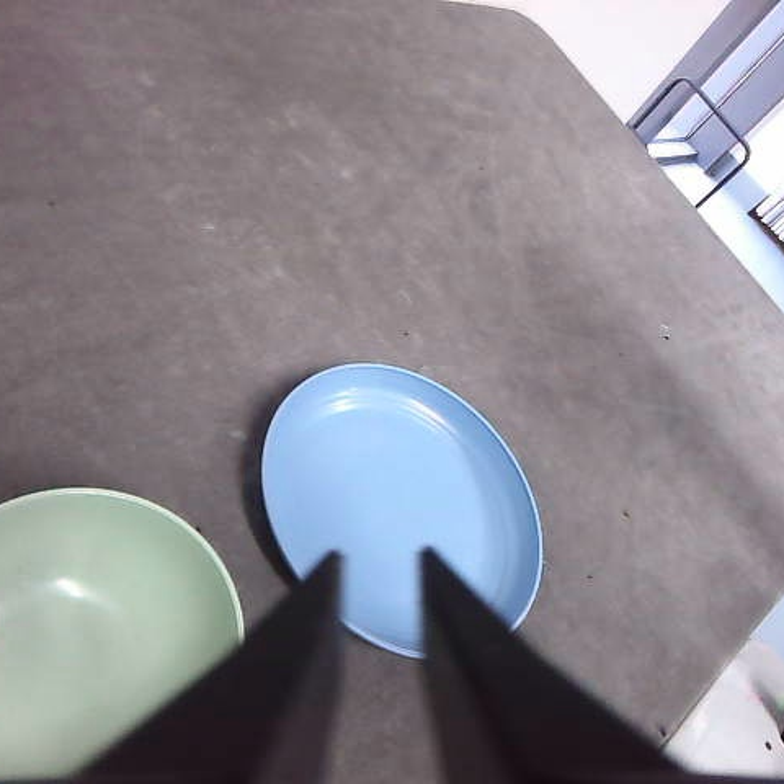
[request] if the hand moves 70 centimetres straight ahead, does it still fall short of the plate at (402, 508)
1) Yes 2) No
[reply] 2)
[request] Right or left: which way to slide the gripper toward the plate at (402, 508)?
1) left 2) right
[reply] 2)
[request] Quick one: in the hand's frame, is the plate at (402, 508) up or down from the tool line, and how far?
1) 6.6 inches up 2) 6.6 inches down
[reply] 2)
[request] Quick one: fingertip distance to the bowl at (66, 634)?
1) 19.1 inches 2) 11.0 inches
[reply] 2)
